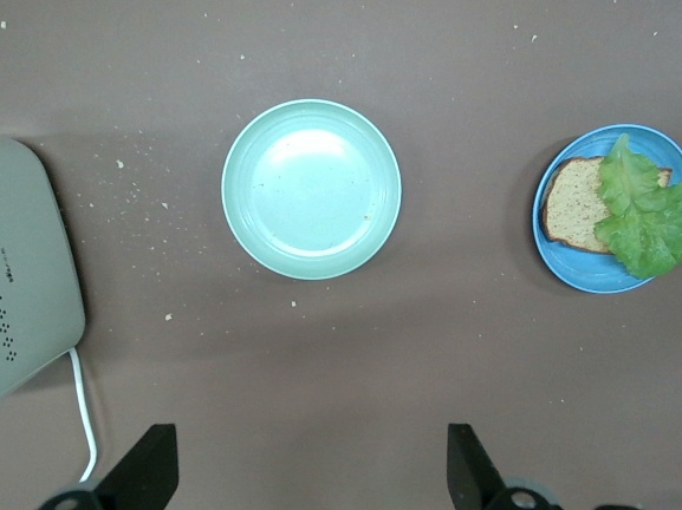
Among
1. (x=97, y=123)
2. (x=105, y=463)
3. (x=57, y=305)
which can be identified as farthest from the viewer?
(x=105, y=463)

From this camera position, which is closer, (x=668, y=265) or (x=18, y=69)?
(x=18, y=69)

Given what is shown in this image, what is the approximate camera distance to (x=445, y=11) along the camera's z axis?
502mm

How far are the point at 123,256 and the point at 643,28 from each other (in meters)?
0.651

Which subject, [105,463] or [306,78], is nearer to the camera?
[306,78]

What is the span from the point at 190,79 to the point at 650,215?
54.2cm

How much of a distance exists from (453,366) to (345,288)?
17.3 centimetres

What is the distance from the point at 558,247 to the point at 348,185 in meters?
0.264

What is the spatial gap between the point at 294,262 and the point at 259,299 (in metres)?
0.065

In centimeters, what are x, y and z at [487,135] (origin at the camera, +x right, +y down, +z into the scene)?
(17.0, -13.9, 52.9)

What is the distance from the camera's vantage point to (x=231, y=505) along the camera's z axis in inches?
23.67

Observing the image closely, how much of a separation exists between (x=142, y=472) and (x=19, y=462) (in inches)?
23.80

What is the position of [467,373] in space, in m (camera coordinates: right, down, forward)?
(0.162, 0.152, 0.583)

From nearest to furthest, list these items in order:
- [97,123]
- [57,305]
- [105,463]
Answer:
1. [57,305]
2. [97,123]
3. [105,463]

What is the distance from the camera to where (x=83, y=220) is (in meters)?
0.521

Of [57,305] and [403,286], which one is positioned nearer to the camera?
[57,305]

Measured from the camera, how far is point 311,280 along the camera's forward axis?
0.549 metres

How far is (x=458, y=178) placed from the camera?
1.761 ft

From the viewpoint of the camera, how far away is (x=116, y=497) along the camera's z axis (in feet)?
0.370

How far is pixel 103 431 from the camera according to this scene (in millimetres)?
571

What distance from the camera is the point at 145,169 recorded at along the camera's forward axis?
0.515m

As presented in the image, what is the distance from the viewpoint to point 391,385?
58.0 centimetres

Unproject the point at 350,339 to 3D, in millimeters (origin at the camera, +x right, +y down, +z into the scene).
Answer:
(12, 105, 566)
